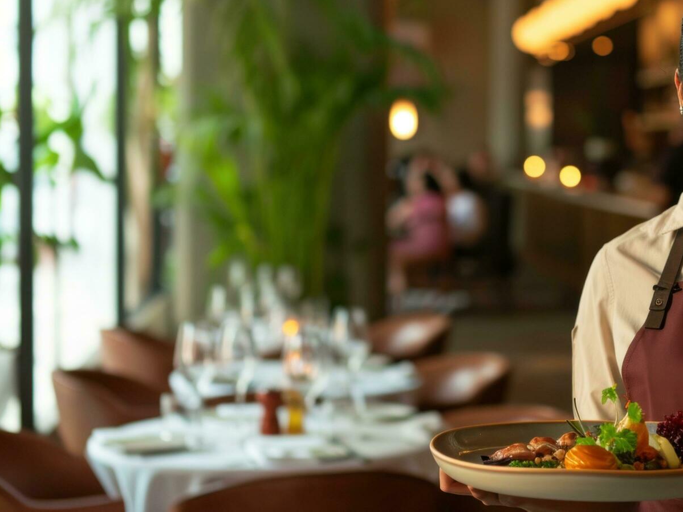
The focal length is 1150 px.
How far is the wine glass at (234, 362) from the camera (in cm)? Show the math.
Edges: (236, 314), (236, 401)
Real size ~ 28.4 cm
Size in the image = 401 - 314 = 87 px
Distance = focal length * real size / size in the image = 1150 * 28.4 / 87 = 375.4 cm
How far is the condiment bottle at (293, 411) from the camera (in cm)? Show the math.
Edges: (293, 389), (296, 434)
Real size ~ 14.4 cm
Size in the image = sqrt((296 - 293)**2 + (434 - 389)**2) = 45 px
Distance = focal length * real size / size in the image = 1150 * 14.4 / 45 = 368.0 cm
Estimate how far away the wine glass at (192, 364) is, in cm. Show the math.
Edges: (204, 320), (201, 398)
Real size ~ 24.0 cm
Size in the image = sqrt((204 - 201)**2 + (398 - 320)**2) = 78 px
Distance = focal length * real size / size in the image = 1150 * 24.0 / 78 = 353.8 cm
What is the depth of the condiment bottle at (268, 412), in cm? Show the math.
Edges: (268, 389), (272, 435)
Real size ~ 14.2 cm
Size in the image = sqrt((272 - 268)**2 + (435 - 389)**2) = 46 px
Distance = focal length * real size / size in the image = 1150 * 14.2 / 46 = 355.0 cm
